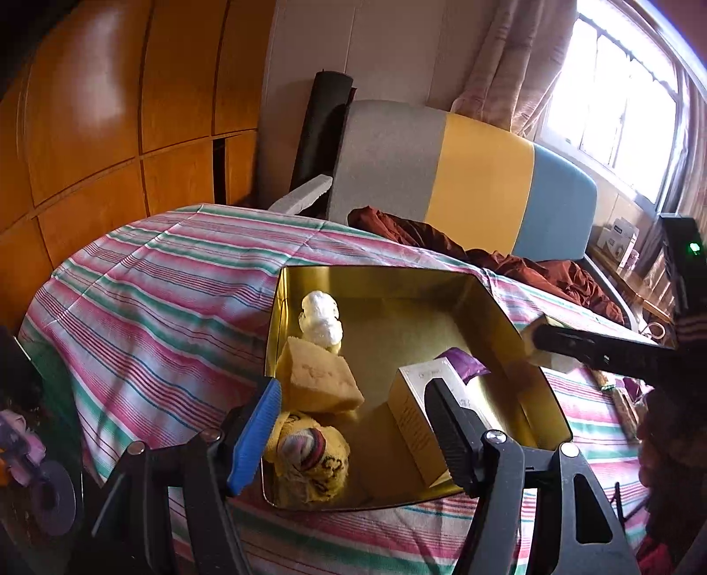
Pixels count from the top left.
Input: Check: the surface at (518,104) nearer than 170cm to camera? (Y/N)
Output: Y
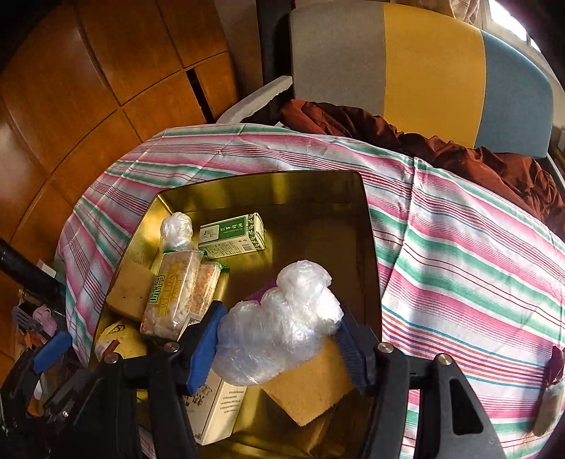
Input: Check: the surface at (269,268) nearer than 50cm to camera? (Y/N)
Output: Y
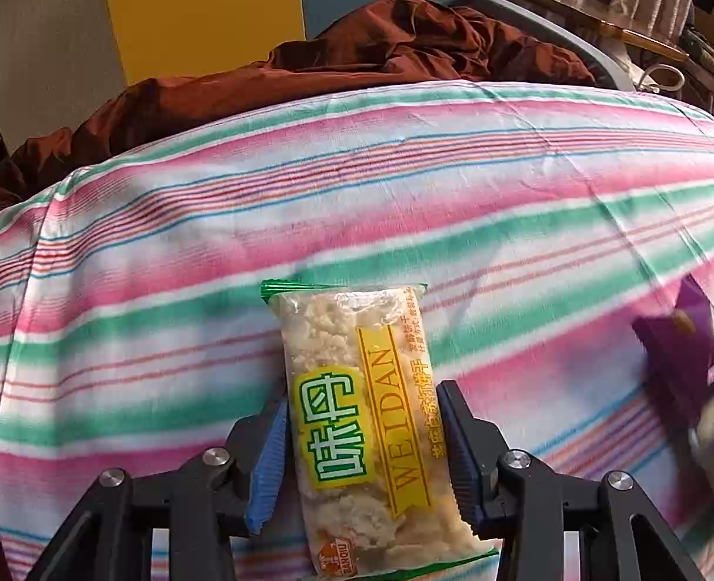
Input: Check: the surface at (219,98) nearer than 50cm to camera? (Y/N)
Output: Y
